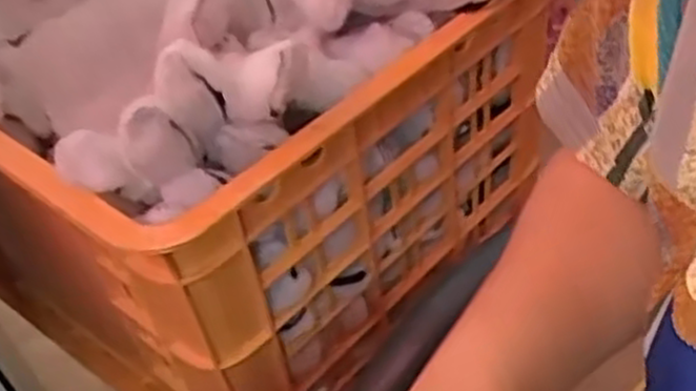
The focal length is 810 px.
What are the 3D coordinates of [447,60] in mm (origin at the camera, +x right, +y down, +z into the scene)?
(64, -86, 520)

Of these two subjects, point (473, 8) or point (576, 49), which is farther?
point (473, 8)

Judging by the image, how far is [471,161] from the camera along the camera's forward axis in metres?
0.60

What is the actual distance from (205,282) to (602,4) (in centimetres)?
24.9

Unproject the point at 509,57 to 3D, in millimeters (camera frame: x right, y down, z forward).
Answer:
(117, -100, 584)

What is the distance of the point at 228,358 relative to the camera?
1.576 ft

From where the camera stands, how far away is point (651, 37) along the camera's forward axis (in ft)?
0.89

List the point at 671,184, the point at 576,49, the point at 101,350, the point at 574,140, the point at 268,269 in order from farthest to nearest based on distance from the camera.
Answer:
the point at 101,350, the point at 268,269, the point at 574,140, the point at 576,49, the point at 671,184

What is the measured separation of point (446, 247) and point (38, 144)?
0.29m

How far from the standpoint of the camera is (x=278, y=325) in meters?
0.50

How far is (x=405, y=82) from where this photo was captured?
48.4cm

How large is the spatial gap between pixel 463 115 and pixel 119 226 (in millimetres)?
261

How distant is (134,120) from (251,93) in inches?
2.33

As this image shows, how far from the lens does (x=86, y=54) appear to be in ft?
1.76

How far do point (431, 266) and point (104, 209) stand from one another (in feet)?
0.92

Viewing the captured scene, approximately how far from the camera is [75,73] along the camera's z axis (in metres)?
0.54

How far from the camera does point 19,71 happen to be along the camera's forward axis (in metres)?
0.56

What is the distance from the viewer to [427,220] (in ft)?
1.95

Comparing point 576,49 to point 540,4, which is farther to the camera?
point 540,4

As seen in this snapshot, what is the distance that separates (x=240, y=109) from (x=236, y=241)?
6.9 cm

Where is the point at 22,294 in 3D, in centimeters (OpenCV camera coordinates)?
(-27.6, 8.7, 73.0)

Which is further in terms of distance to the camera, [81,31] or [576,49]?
[81,31]

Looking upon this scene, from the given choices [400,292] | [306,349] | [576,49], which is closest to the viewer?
[576,49]
